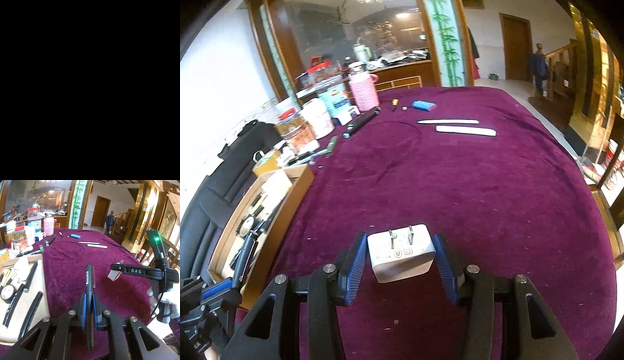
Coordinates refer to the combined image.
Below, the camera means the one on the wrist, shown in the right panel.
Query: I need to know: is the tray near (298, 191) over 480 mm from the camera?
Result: No
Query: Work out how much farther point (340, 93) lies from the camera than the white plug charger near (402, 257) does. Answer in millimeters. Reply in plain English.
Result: Point (340, 93) sits 380 mm further back.
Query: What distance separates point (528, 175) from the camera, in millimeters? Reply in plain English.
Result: Roughly 218 mm from the viewpoint.
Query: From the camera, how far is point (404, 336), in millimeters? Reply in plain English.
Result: Its depth is about 120 mm.
